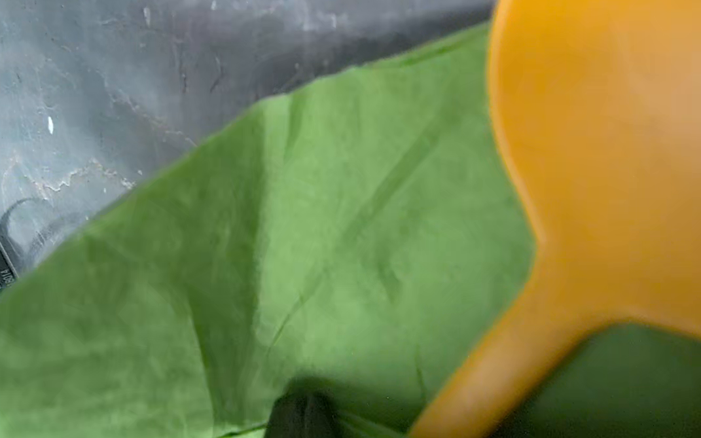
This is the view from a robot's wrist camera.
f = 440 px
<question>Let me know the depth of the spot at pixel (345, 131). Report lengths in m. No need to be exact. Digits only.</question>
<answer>0.07</answer>
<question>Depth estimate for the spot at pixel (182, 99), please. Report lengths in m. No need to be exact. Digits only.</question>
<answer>0.11</answer>
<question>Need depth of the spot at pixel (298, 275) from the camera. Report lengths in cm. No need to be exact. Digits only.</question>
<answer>9</answer>
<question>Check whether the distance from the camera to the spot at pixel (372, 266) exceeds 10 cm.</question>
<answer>no</answer>
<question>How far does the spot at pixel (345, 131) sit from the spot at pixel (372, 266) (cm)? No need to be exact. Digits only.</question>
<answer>2</answer>
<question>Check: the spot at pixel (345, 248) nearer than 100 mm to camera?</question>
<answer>yes</answer>
